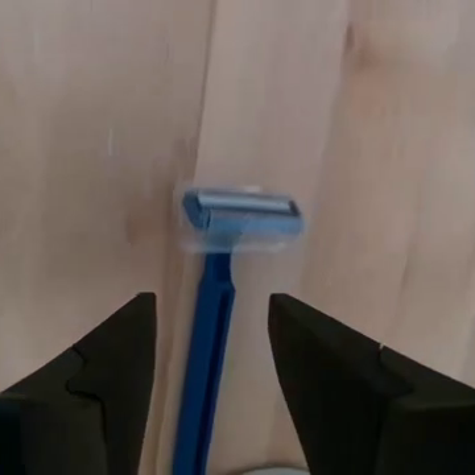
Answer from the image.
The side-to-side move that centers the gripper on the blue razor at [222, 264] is 0.5 cm to the right.
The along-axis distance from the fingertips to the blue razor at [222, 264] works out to 3.6 cm.
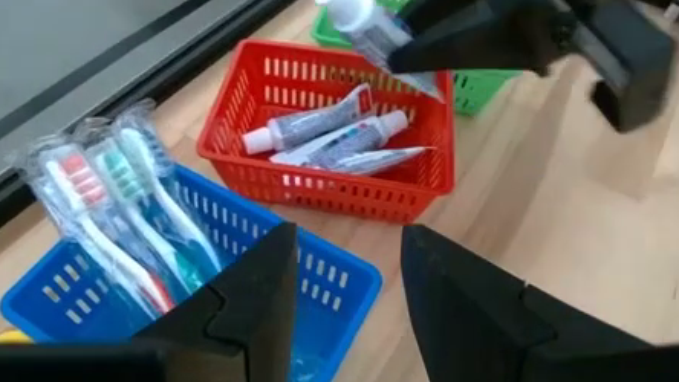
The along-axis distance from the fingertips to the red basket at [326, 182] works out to 18.0 cm.
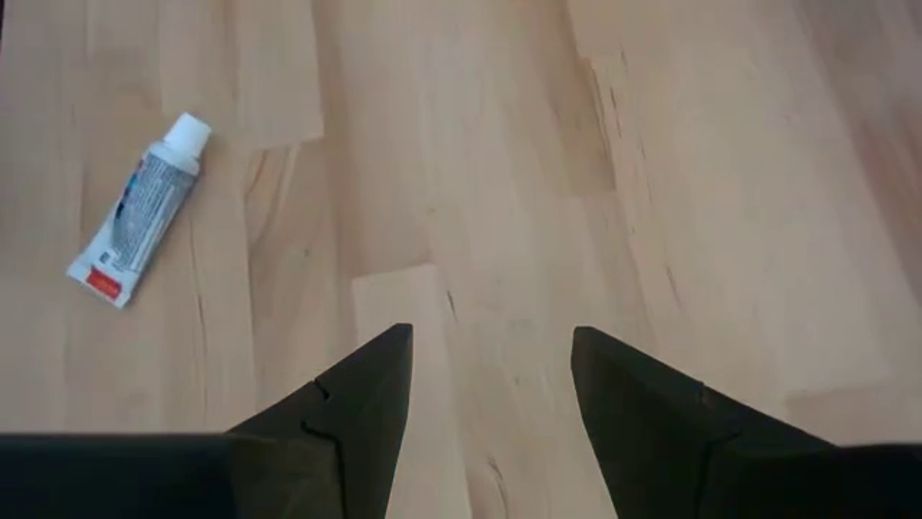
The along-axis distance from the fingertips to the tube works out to 12.9 cm.
